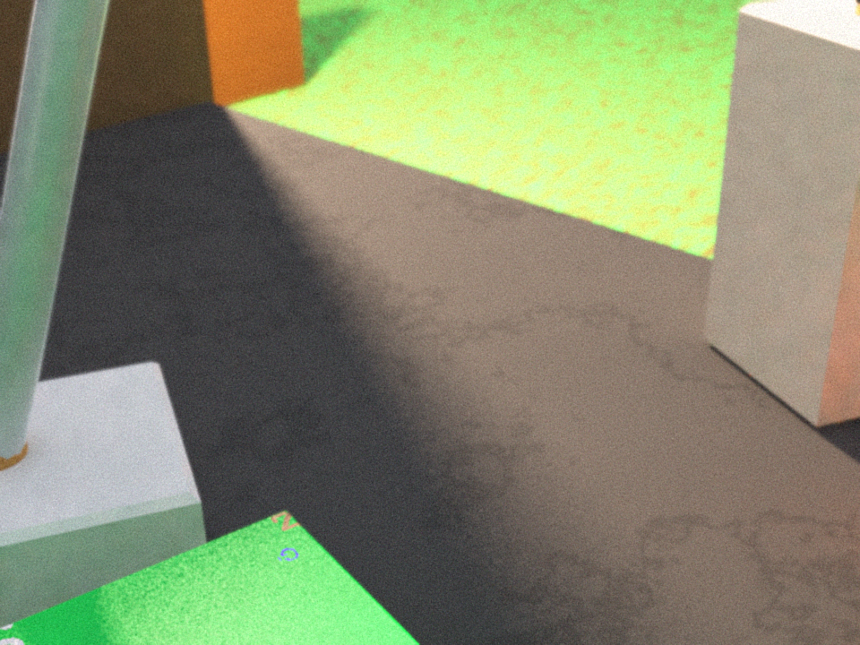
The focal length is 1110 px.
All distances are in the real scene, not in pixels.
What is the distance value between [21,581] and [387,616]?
0.306ft

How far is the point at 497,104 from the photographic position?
2.759m

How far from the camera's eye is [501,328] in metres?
0.371

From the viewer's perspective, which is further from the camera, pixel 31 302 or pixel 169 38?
pixel 169 38

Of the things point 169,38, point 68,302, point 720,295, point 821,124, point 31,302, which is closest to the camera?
point 31,302

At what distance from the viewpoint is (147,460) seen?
25.5 centimetres

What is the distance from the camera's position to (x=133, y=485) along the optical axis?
0.810 ft

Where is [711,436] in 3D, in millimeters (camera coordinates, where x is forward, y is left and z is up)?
(310, -79, -32)

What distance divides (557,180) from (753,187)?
77.30 inches

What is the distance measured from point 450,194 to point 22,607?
11.35 inches

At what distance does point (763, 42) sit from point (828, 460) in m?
0.115

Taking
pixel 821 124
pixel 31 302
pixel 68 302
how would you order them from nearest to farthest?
pixel 31 302, pixel 821 124, pixel 68 302

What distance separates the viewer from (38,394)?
283 mm

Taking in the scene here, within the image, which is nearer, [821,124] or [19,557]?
[19,557]

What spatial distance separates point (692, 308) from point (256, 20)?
255.2 cm

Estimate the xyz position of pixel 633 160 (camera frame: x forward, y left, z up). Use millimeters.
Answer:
(2359, -434, 345)

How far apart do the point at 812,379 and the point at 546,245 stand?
0.146 meters

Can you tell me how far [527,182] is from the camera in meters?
2.252

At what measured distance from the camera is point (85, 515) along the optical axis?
0.237 m

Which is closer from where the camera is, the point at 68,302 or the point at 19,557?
the point at 19,557

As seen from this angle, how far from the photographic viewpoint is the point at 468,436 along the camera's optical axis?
0.312 m

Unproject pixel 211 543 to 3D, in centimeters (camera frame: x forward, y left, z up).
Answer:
(20.8, 4.1, -4.2)

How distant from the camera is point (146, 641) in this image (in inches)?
7.30
